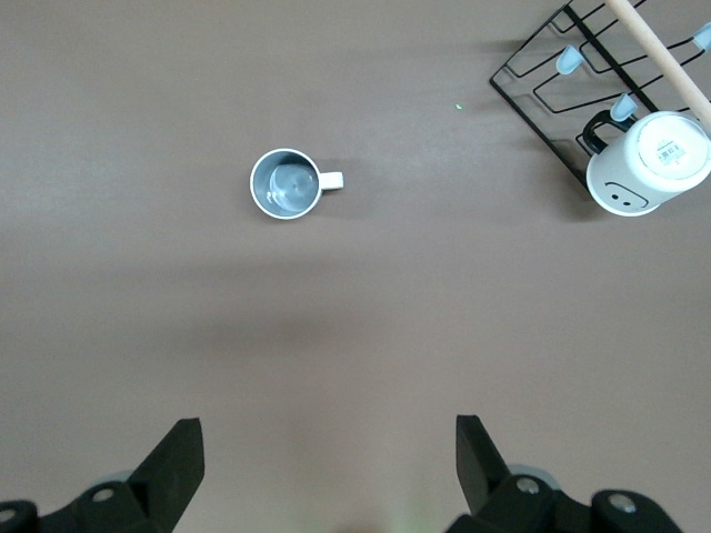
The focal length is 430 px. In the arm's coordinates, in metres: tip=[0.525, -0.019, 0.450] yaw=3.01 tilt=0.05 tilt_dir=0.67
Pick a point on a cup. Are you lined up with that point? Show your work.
Cup: at (652, 163)
Where the gripper would land: (358, 262)
Offset right in the picture: about 0.300 m
Offset up in the picture: about 0.120 m
Picture right, in the arm's axes = (cos(yaw), sin(yaw)) = (cos(3.01), sin(3.01)) = (-0.991, 0.131)
Picture up, in the arm's axes = (-sin(yaw), cos(yaw)) = (-0.131, -0.991)
Move = offset right * picture right + offset up * picture up = 0.300 * (-0.991, 0.131) + 0.120 * (-0.131, -0.991) = (-0.313, -0.080) m
Target = tip + move = (0.525, -0.019) + (-0.313, -0.080) = (0.212, -0.099) m
Distance to move = sqrt((-0.313)^2 + (-0.080)^2) = 0.323 m
Lined up (within 0.02 m)? 0.323 >= 0.02, so no
